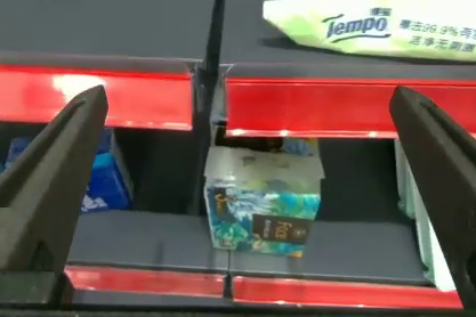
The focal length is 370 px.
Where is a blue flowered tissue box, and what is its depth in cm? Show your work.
Pixel: (263, 184)
Edges: (206, 199), (319, 202)
Span in pixels = √((319 − 206)² + (202 − 199)²) = 113 px
Actual span ≈ 13.4 cm
Distance from the camera = focal length × actual span ÷ span in pixels = 370 × 13.4 ÷ 113 = 43.9 cm
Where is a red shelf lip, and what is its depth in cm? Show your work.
Pixel: (2, 92)
Edges: (22, 120), (24, 66)
Span in pixels = √((24 − 22)² + (120 − 66)²) = 54 px
Actual span ≈ 4.0 cm
Distance from the camera = focal length × actual span ÷ span in pixels = 370 × 4.0 ÷ 54 = 27.4 cm
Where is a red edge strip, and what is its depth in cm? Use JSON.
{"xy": [253, 289], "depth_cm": 56.5}
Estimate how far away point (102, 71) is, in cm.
25.3
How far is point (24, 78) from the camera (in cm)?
25.3
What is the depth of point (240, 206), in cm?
46.1
